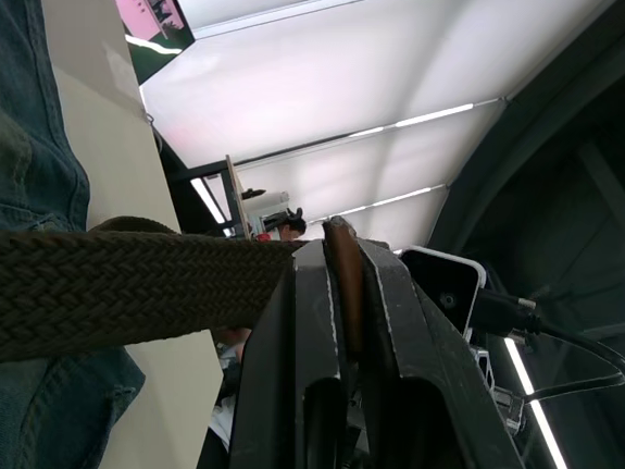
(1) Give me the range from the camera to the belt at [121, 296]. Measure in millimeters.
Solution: Maybe 107 millimeters.
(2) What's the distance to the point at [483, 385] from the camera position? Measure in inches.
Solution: I'd estimate 2.5 inches.
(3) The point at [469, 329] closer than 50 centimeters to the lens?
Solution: yes
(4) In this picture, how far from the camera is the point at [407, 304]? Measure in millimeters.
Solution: Its depth is about 72 millimeters.
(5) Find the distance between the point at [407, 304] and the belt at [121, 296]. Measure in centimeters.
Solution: Just about 7.2 centimeters.
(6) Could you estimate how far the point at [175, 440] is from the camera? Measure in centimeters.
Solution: The point at [175, 440] sits about 38.2 centimeters away.
